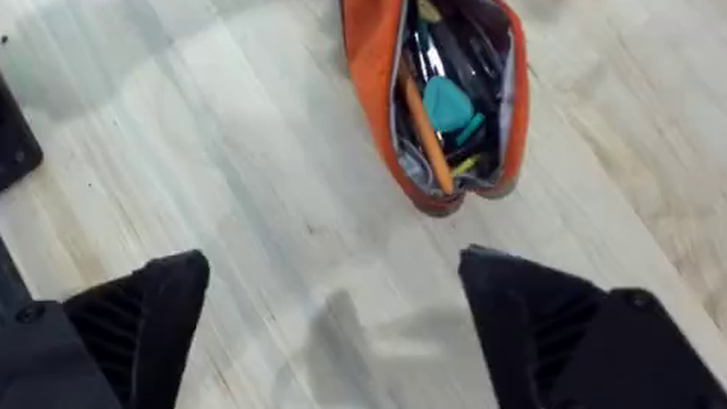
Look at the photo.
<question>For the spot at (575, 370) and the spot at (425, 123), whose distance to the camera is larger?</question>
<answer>spot at (425, 123)</answer>
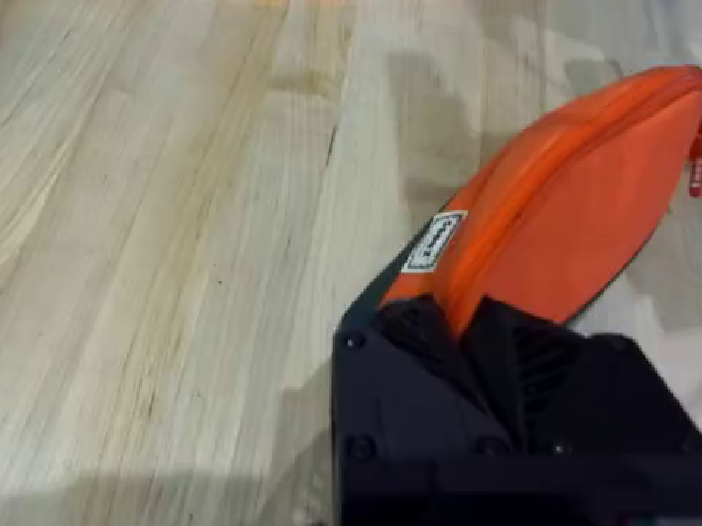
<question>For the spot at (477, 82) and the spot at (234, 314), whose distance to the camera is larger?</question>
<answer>spot at (477, 82)</answer>
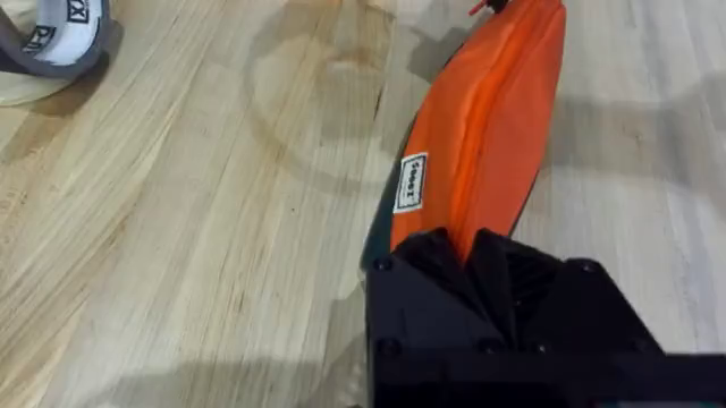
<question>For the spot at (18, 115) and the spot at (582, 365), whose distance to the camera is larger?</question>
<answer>spot at (18, 115)</answer>
